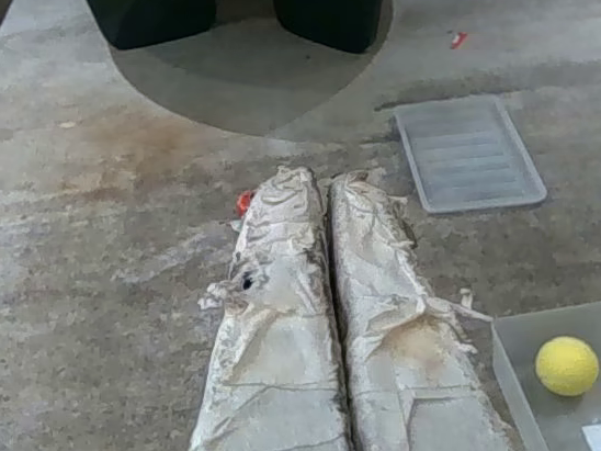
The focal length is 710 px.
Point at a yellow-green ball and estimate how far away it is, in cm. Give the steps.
Position in the image: (568, 363)
Endpoints: (553, 392), (579, 340)
Size in the image = sqrt((579 - 553)^2 + (392 - 340)^2) = 58 px
True size ≈ 6.7 cm
Depth = focal length * true size / size in the image = 710 * 6.7 / 58 = 82.0 cm
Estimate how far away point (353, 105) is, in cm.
129.5
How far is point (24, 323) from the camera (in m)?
1.002
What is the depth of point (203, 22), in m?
1.535
